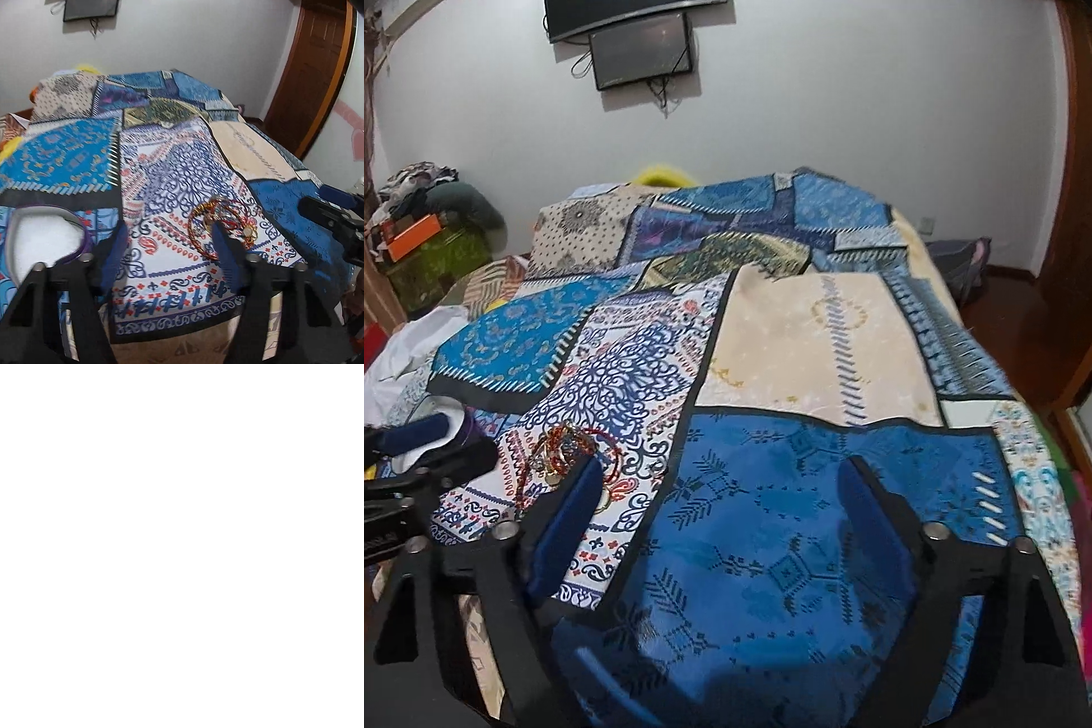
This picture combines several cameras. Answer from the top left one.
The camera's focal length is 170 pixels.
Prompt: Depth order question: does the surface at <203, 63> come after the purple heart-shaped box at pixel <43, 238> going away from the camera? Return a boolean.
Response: true

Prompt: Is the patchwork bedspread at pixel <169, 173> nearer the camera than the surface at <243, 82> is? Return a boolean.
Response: true

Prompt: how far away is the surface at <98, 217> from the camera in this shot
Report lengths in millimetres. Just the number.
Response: 180

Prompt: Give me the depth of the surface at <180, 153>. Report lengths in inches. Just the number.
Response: 9

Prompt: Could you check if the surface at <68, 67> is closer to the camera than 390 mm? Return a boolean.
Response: false

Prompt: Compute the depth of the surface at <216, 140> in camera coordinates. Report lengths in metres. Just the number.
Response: 0.28

